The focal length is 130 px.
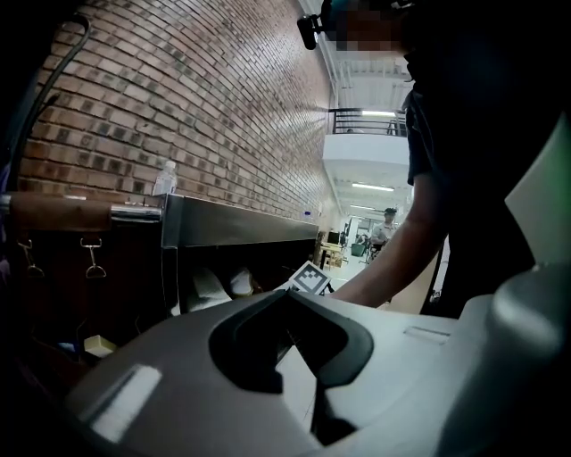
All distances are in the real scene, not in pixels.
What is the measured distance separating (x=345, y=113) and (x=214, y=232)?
12.604 feet

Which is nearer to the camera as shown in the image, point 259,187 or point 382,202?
point 259,187

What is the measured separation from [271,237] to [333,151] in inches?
110.29

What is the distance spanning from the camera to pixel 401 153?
1853 millimetres

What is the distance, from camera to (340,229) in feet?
17.33

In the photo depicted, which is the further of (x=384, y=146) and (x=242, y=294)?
(x=384, y=146)

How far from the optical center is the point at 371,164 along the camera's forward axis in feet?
7.42

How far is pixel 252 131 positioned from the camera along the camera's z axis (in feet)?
2.78

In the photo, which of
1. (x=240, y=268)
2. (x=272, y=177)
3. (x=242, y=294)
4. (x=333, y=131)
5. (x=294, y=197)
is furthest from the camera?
(x=333, y=131)

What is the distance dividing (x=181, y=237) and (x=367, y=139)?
3181 millimetres

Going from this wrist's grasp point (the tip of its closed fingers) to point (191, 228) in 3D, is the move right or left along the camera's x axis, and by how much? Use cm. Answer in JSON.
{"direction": "left", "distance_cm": 15.7}

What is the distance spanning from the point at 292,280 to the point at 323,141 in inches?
118.53

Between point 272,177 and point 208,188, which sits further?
point 272,177

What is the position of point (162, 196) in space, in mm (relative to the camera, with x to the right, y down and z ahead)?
(-178, -44, 154)

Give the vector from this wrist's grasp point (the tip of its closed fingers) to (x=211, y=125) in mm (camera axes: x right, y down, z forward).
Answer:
(-406, -600, 458)

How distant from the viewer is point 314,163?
2.17 metres

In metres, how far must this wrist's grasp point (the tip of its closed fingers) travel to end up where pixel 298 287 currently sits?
0.15

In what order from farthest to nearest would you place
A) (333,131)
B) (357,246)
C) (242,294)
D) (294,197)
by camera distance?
(357,246) > (333,131) > (294,197) > (242,294)

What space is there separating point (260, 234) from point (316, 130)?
2.45 metres

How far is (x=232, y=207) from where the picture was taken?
25.6 centimetres

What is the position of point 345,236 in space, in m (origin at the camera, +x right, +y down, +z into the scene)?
(2.367, 0.355, 4.996)

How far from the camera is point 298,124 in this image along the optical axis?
56.28 inches

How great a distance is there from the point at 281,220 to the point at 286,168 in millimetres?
1143

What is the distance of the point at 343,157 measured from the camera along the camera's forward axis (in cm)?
236.8

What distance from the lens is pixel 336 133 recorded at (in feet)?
8.19

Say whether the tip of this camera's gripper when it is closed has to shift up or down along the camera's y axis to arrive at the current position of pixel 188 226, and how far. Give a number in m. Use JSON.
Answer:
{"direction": "up", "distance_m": 0.055}

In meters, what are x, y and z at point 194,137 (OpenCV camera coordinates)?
(-0.446, -0.437, 0.514)
